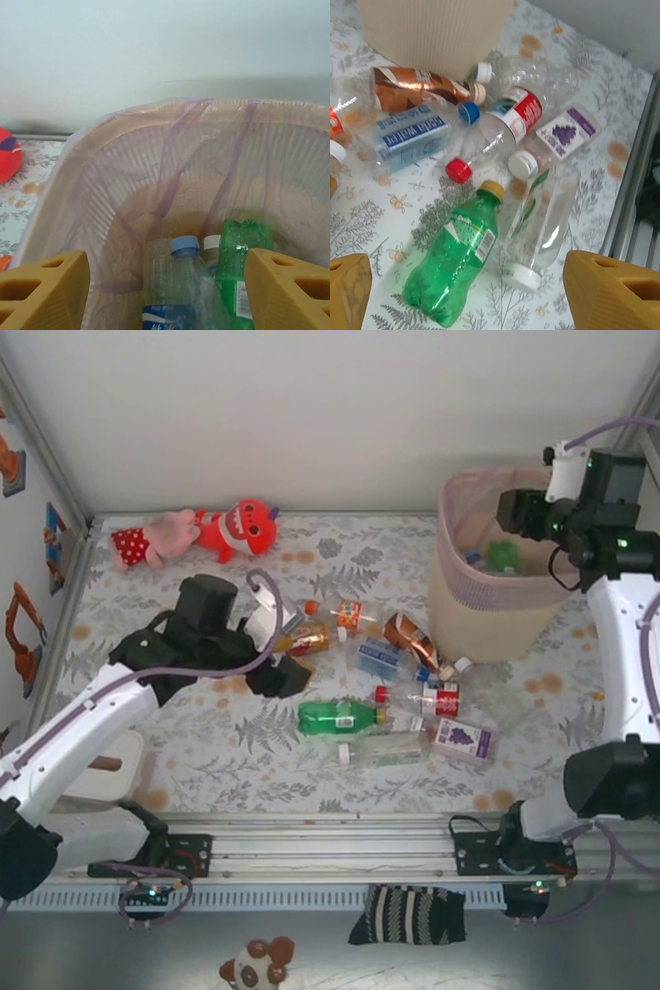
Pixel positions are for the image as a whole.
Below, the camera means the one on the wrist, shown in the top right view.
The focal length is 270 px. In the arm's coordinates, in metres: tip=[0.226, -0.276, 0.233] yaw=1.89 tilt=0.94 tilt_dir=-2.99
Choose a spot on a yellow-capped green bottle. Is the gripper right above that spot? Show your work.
Yellow-capped green bottle: at (451, 268)
Where the gripper would land: (426, 289)
Gap right in the image ~ 0.022 m
Gap up in the image ~ 0.019 m
Image right, in the arm's axes = (cos(yaw), sin(yaw)) = (cos(1.89), sin(1.89)) = (-0.314, 0.949)
Image up, in the arm's axes = (-sin(yaw), cos(yaw)) = (-0.949, -0.314)
Move = gap right * image right + gap up * image up = 0.022 * (-0.314, 0.949) + 0.019 * (-0.949, -0.314) = (-0.025, 0.015) m
New position = tip + move = (0.226, -0.276) + (-0.025, 0.015) = (0.201, -0.261) m
Distance to move = sqrt((-0.025)**2 + 0.015**2) = 0.029 m
Lined up (within 0.02 m)? 0.029 >= 0.02, so no
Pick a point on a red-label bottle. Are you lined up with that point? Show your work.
Red-label bottle: at (516, 114)
Where the gripper would land: (426, 289)
Gap right in the image ~ 0.103 m
Gap up in the image ~ 0.206 m
Image right, in the arm's axes = (cos(yaw), sin(yaw)) = (cos(1.89), sin(1.89)) = (-0.314, 0.949)
Image up, in the arm's axes = (-sin(yaw), cos(yaw)) = (-0.949, -0.314)
Move = gap right * image right + gap up * image up = 0.103 * (-0.314, 0.949) + 0.206 * (-0.949, -0.314) = (-0.228, 0.033) m
New position = tip + move = (0.226, -0.276) + (-0.228, 0.033) = (-0.002, -0.243) m
Distance to move = sqrt((-0.228)**2 + 0.033**2) = 0.230 m
Lined up (within 0.02 m)? 0.230 >= 0.02, so no
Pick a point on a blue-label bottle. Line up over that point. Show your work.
Blue-label bottle: at (414, 141)
Where the gripper would land: (426, 289)
Gap right in the image ~ -0.023 m
Gap up in the image ~ 0.155 m
Image right, in the arm's axes = (cos(yaw), sin(yaw)) = (cos(1.89), sin(1.89)) = (-0.314, 0.949)
Image up, in the arm's axes = (-sin(yaw), cos(yaw)) = (-0.949, -0.314)
Move = gap right * image right + gap up * image up = -0.023 * (-0.314, 0.949) + 0.155 * (-0.949, -0.314) = (-0.140, -0.070) m
New position = tip + move = (0.226, -0.276) + (-0.140, -0.070) = (0.086, -0.346) m
Distance to move = sqrt((-0.140)**2 + (-0.070)**2) = 0.157 m
Lined up before moving (within 0.02 m)? 0.157 >= 0.02, so no
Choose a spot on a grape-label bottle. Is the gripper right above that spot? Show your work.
Grape-label bottle: at (562, 134)
Where the gripper would land: (426, 289)
Gap right in the image ~ 0.183 m
Gap up in the image ~ 0.204 m
Image right, in the arm's axes = (cos(yaw), sin(yaw)) = (cos(1.89), sin(1.89)) = (-0.314, 0.949)
Image up, in the arm's axes = (-sin(yaw), cos(yaw)) = (-0.949, -0.314)
Move = gap right * image right + gap up * image up = 0.183 * (-0.314, 0.949) + 0.204 * (-0.949, -0.314) = (-0.251, 0.110) m
New position = tip + move = (0.226, -0.276) + (-0.251, 0.110) = (-0.025, -0.166) m
Distance to move = sqrt((-0.251)**2 + 0.110**2) = 0.274 m
Lined up (within 0.02 m)? 0.274 >= 0.02, so no
